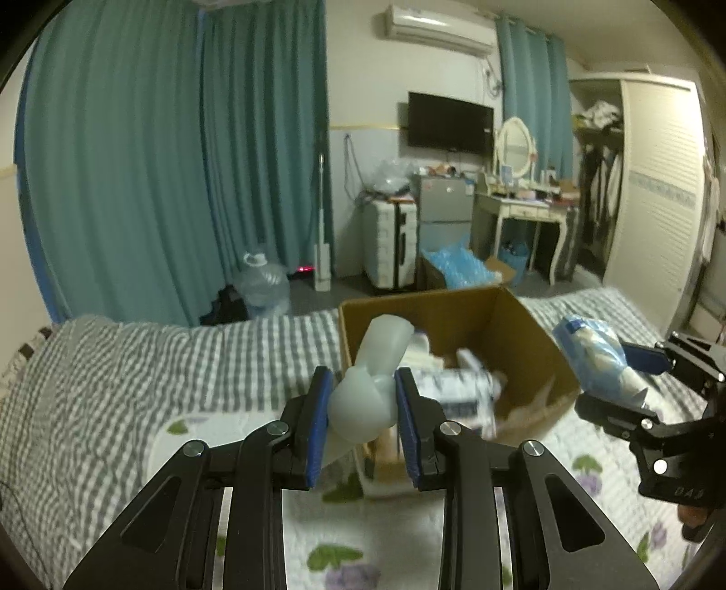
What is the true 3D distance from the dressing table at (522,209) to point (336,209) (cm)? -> approx. 136.9 centimetres
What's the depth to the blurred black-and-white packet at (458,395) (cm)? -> approx. 22.7 centimetres
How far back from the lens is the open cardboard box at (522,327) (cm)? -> approx. 30.2 centimetres
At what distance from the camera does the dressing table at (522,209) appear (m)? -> approx. 1.696 metres
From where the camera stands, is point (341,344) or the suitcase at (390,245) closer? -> point (341,344)
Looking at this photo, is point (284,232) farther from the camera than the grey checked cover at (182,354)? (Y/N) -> Y
